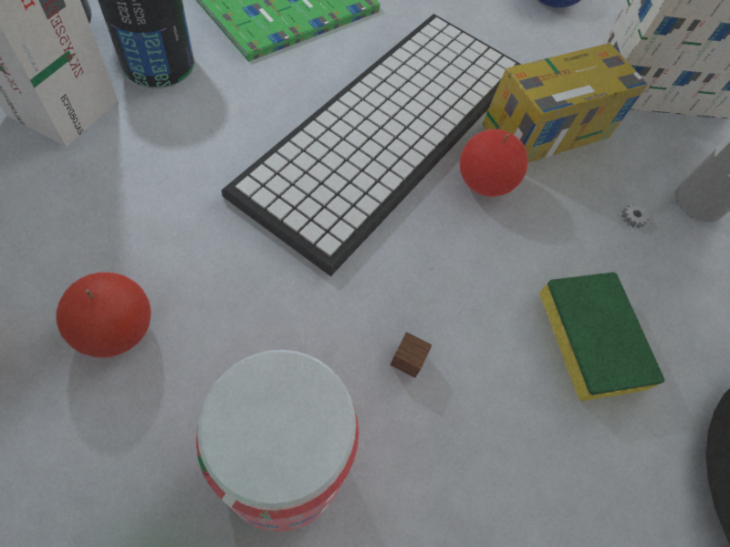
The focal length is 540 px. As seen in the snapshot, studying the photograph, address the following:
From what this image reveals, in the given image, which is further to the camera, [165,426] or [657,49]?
[657,49]

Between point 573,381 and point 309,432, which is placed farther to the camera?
point 573,381

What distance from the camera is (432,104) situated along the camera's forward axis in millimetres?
572

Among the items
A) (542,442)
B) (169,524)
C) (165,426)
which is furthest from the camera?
(542,442)

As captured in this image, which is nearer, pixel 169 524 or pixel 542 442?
pixel 169 524

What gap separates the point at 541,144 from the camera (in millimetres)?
543

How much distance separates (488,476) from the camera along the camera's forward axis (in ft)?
1.34

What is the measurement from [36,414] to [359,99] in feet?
1.33

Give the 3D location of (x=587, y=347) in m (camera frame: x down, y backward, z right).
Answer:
(0.061, -0.442, 0.183)

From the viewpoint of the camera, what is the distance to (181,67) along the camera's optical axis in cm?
54.8

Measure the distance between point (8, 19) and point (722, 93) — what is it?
2.285 feet

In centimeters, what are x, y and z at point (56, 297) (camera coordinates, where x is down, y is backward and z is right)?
(2.0, -43.7, -25.2)

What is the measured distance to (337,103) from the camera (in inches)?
21.77

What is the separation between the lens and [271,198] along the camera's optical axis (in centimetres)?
48.7

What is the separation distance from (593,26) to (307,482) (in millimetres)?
685

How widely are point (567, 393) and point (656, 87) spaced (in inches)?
14.73

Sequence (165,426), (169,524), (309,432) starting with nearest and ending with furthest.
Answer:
(309,432) → (169,524) → (165,426)

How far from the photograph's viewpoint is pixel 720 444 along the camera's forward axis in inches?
16.82

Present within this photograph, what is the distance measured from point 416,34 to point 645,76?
10.06 inches

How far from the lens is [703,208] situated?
0.54 meters

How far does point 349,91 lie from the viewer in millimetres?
567

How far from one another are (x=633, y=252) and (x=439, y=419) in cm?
26.7

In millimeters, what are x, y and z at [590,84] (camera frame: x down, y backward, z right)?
(-184, -521, 220)
